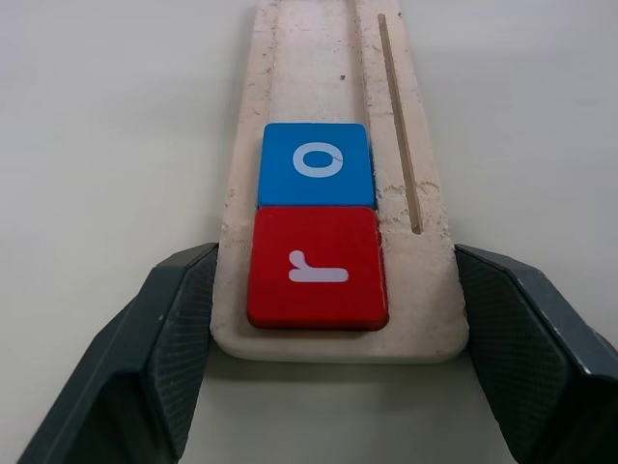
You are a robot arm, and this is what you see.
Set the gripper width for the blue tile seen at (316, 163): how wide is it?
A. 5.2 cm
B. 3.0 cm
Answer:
B. 3.0 cm
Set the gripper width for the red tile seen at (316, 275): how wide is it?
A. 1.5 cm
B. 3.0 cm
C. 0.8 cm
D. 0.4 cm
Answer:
B. 3.0 cm
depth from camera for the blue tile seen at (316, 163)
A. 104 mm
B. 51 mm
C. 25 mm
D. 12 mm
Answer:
A. 104 mm
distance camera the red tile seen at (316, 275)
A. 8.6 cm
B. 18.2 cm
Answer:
A. 8.6 cm
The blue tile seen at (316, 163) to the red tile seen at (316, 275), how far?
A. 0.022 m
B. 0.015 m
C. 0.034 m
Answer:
C. 0.034 m
